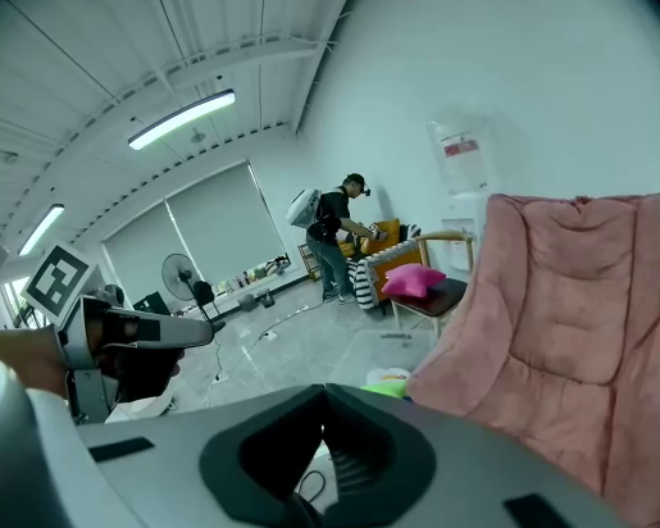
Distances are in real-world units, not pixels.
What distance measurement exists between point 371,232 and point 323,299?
110.2 centimetres

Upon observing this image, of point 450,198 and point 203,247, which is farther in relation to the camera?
point 203,247

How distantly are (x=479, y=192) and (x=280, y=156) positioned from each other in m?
3.328

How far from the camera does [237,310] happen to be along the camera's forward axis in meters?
3.381

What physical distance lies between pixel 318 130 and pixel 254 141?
1.298 m

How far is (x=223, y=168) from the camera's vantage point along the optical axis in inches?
120.87

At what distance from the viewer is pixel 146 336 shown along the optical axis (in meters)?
0.113

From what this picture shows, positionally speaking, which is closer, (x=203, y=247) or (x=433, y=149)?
(x=433, y=149)

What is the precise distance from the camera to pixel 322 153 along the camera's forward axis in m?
2.842

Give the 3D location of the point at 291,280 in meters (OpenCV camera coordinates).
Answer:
(-0.723, 0.295, 3.592)

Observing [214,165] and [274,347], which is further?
[214,165]

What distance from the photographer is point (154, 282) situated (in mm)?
2957

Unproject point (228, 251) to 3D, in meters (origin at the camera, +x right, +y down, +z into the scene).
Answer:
(-1.885, -0.262, 3.391)

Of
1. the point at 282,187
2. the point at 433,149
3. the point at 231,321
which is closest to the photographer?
the point at 433,149

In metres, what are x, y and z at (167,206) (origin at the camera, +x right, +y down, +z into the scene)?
(-2.964, -1.143, 2.920)

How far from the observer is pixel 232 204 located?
3.302 metres

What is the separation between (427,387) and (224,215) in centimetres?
382.0

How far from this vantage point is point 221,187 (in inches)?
125.95

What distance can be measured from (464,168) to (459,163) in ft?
0.130

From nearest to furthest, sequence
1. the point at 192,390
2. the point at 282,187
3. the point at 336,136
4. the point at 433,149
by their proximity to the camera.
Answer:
1. the point at 433,149
2. the point at 192,390
3. the point at 336,136
4. the point at 282,187

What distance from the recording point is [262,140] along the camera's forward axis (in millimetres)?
3163

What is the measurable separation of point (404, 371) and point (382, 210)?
167.8cm

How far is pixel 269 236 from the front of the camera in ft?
11.741
